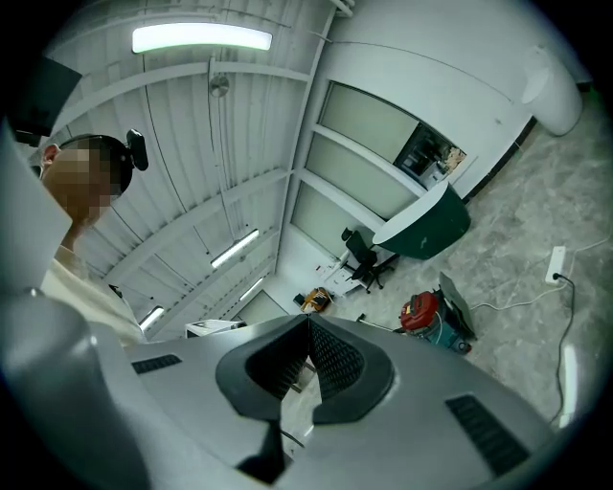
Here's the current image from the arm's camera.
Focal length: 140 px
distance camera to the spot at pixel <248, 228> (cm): 326
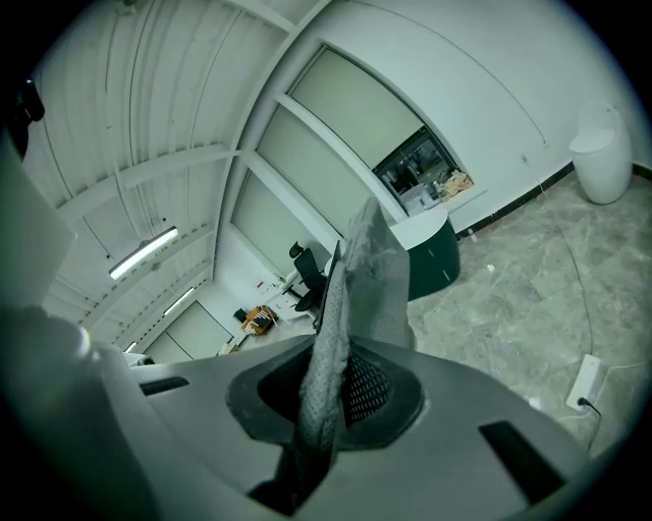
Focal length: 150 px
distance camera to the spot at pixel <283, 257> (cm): 302
